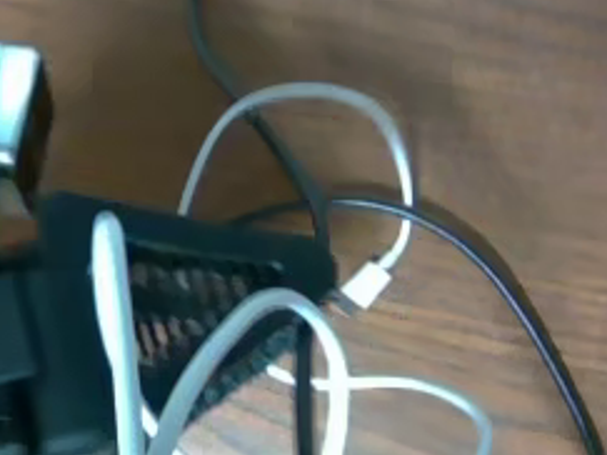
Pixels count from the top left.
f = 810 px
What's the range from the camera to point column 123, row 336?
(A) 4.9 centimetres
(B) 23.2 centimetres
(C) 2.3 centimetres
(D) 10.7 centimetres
D

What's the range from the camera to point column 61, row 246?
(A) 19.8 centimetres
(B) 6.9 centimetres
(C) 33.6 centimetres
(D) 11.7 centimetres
A

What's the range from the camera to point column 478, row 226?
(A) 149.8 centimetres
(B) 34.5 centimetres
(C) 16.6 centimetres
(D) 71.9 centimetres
B

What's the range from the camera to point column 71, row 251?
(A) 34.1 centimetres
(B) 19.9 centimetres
B

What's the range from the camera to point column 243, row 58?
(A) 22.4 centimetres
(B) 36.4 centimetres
B

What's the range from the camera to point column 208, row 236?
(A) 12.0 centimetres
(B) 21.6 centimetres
B

